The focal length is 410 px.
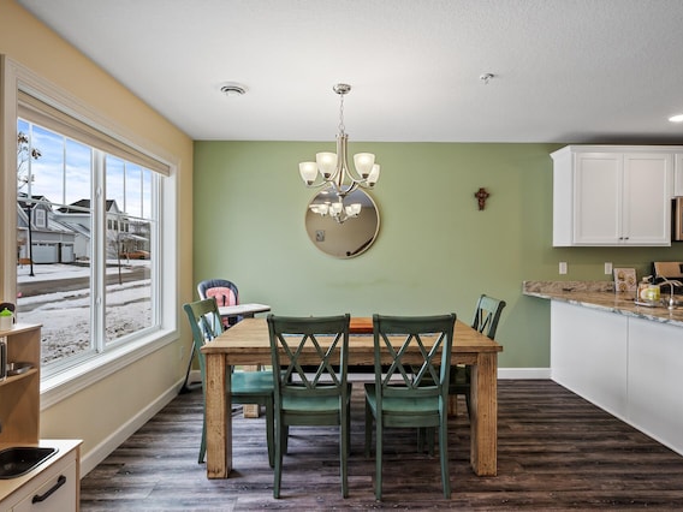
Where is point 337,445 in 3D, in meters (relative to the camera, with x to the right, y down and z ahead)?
(-0.03, 1.29, 2.78)

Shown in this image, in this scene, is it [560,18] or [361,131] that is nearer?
[560,18]

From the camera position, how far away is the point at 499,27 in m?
2.05

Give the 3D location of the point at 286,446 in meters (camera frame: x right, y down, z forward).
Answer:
(-0.36, 1.24, 2.65)

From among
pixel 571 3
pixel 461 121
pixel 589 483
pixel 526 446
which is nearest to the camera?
pixel 571 3

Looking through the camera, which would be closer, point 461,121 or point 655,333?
point 655,333

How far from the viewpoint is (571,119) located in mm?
3447

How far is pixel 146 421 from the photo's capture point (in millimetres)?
3141

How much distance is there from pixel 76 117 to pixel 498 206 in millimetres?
3666

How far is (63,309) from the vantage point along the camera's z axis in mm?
2475

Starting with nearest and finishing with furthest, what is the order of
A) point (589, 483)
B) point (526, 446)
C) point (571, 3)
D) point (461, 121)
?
point (571, 3) < point (589, 483) < point (526, 446) < point (461, 121)

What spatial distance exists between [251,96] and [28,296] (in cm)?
189

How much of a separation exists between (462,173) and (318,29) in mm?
2517

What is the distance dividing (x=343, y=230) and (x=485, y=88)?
1.90 m

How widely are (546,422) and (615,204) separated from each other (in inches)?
85.7

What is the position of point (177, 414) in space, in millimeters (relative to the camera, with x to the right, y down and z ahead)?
(-1332, 1283, 3306)

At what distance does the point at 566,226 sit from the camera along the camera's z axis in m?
3.95

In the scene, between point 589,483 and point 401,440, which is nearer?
point 589,483

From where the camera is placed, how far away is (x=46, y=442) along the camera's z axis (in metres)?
1.72

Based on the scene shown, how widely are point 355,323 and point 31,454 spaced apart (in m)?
2.09

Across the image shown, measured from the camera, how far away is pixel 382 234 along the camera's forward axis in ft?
13.7

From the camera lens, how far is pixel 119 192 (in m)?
3.05

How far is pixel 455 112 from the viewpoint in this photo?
3277 mm
